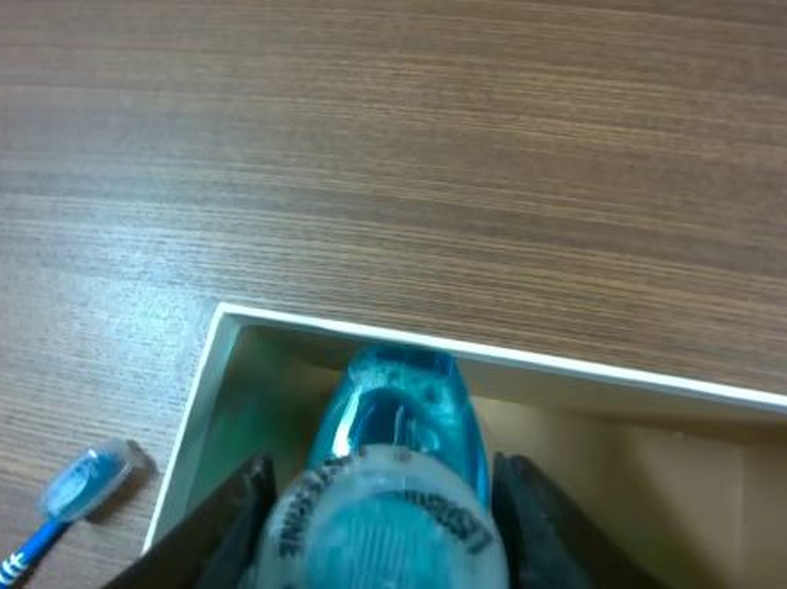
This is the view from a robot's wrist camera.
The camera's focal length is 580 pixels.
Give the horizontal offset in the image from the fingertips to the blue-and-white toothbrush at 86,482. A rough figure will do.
5 inches to the left.
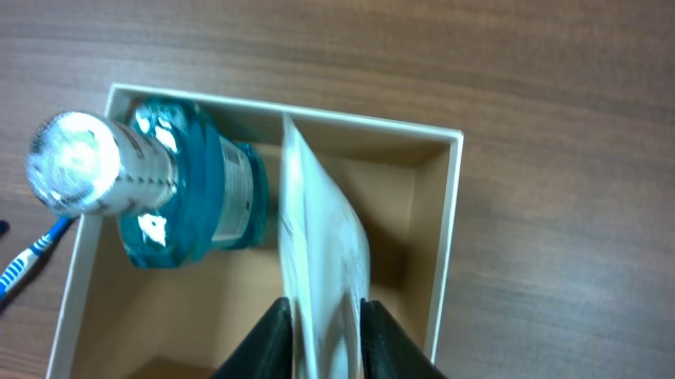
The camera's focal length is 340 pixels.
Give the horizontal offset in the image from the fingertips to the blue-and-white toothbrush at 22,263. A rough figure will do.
10 inches to the left.
